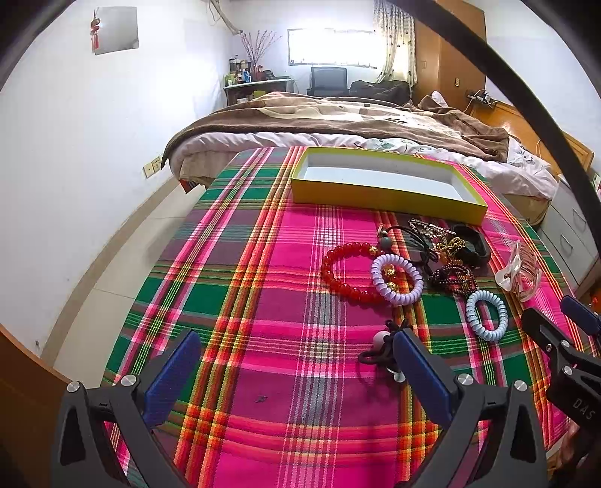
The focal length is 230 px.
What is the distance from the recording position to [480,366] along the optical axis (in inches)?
5.09

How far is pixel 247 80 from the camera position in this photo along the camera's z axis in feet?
6.601

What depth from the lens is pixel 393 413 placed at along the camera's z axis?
119 mm

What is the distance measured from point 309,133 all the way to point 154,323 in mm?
792

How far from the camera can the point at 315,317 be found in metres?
0.178

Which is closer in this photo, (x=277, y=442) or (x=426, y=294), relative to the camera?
(x=277, y=442)

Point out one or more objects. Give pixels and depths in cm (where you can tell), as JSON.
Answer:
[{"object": "table", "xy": [263, 263], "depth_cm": 22.2}, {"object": "bed", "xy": [338, 120], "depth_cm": 88.7}, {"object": "lilac spiral hair tie", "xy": [398, 280]}, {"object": "white bead", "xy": [380, 338], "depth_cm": 15.0}, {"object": "red bead bracelet", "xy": [346, 274]}, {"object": "pale blue spiral hair tie", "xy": [486, 315]}]

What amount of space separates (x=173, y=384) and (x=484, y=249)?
30.2cm

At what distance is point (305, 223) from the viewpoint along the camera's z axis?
0.873 feet

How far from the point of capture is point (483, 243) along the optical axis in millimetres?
210

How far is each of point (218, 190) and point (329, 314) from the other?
0.272m

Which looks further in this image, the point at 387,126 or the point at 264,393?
the point at 387,126

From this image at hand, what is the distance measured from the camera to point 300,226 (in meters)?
0.261

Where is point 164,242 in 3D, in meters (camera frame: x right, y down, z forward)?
(-0.716, -0.108, 1.088)

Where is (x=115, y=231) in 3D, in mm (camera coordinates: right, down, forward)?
(-1079, -184, 1043)

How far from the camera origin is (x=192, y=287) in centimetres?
20.3

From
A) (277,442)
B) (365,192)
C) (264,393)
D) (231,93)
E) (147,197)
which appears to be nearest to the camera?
(277,442)

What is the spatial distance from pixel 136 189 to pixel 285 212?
1.426 m
